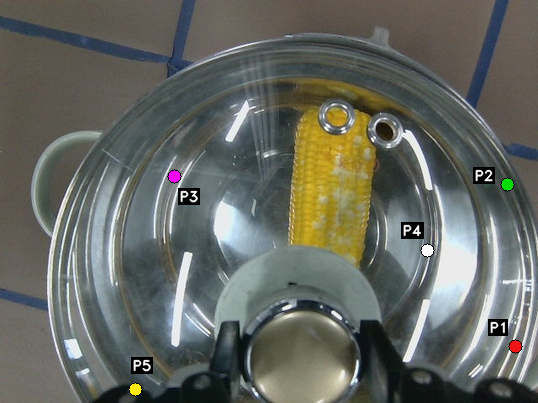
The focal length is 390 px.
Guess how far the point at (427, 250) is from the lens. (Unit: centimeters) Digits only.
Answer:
25.5
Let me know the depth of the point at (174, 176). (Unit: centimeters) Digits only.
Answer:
24.8
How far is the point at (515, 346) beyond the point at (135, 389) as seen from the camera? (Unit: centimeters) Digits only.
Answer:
9.2
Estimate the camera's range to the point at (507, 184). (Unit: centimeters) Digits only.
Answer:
19.3
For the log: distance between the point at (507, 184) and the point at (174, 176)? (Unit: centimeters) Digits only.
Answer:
18.7
